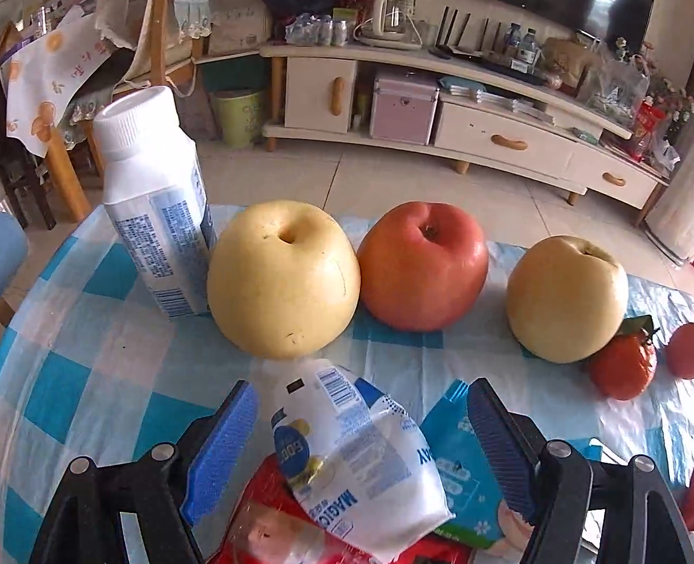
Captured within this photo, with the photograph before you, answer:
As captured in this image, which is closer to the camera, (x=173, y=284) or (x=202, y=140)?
(x=173, y=284)

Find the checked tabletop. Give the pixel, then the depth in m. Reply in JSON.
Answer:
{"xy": [100, 352], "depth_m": 0.169}

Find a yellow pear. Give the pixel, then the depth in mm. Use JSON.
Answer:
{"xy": [283, 278], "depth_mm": 134}

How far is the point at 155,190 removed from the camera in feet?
0.395

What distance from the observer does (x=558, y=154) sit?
996mm

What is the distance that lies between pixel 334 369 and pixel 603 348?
0.559 ft

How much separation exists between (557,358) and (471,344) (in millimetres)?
58

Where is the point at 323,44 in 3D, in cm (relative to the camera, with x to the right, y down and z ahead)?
(-9.1, -79.4, 86.8)

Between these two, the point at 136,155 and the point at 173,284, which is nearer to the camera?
the point at 136,155

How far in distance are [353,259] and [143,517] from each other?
135 millimetres

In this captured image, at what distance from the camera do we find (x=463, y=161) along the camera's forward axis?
1148 mm

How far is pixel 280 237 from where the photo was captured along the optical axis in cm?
14.1

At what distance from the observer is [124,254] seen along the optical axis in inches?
8.95

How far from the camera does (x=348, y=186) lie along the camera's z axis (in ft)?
3.530

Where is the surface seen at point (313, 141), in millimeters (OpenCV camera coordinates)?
(-145, -594, 1281)

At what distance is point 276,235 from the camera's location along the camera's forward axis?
5.47 inches

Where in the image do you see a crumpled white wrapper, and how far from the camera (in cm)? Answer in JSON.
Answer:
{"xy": [358, 468], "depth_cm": 11.1}

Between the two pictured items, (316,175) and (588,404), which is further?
(316,175)

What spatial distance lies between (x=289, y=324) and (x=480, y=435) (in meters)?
0.091

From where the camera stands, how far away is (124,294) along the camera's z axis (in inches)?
7.91
